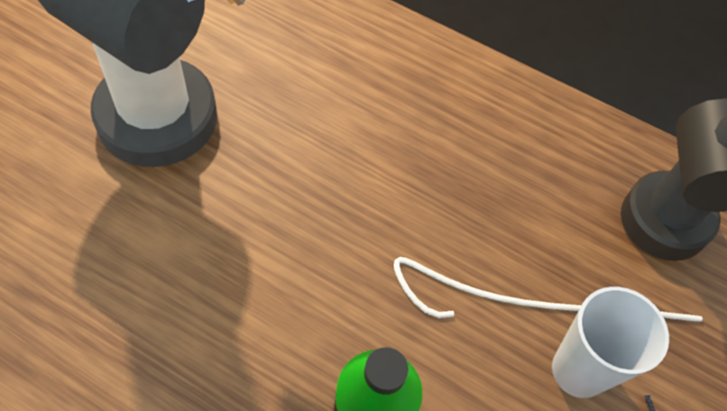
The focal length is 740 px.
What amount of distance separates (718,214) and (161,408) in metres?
0.590

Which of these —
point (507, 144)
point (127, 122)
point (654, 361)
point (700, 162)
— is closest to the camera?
point (654, 361)

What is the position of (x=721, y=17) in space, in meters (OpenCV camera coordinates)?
(1.086, -0.571, 2.242)

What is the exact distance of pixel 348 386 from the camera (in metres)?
0.541

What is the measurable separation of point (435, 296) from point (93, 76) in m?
0.466

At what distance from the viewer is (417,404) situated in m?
0.548

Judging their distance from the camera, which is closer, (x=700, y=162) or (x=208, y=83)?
(x=700, y=162)

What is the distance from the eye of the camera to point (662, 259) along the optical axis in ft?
2.539

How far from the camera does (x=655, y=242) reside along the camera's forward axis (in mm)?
757

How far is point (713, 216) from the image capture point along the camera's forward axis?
768mm

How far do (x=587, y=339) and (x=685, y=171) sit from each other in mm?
181

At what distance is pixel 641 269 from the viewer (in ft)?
2.528

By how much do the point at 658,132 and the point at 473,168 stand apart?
232 millimetres

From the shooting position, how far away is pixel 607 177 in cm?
82.6

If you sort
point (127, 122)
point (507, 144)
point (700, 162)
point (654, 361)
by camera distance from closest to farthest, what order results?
point (654, 361) < point (700, 162) < point (127, 122) < point (507, 144)

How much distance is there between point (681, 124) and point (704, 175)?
0.070m

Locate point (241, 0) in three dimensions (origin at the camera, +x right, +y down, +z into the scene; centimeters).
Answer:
(-8.6, -14.4, 51.5)

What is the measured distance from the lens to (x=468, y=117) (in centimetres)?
85.5

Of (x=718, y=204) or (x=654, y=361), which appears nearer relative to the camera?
(x=654, y=361)

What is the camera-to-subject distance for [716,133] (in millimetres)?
662

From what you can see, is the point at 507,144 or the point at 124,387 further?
the point at 507,144

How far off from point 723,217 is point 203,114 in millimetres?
578

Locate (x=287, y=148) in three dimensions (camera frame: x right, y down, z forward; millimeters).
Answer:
(-85, -64, 817)
